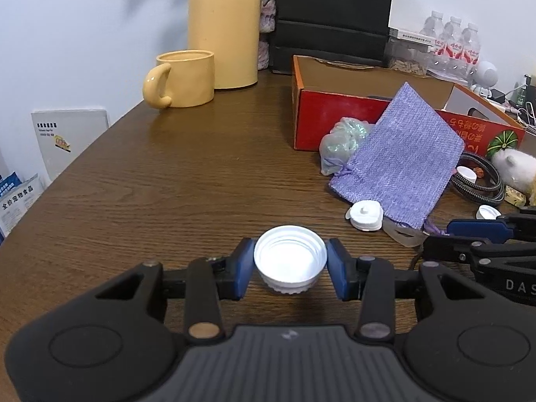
Operator: Depth reading at the round white plastic bottle cap at (x=290, y=260)? Round it. Answer in a sentence.
Robot: The camera is separated from the round white plastic bottle cap at (x=290, y=260) by 15 centimetres.
Operator: narrower than 2 centimetres, the round white plastic bottle cap at (x=290, y=260)? Answer yes or no.
Robot: No.
Operator: From where this photo was taken, how far away is the brown wooden table at (x=165, y=176)? Round it. Answer in a sentence.
Robot: From where the picture was taken, the brown wooden table at (x=165, y=176) is about 27 centimetres away.
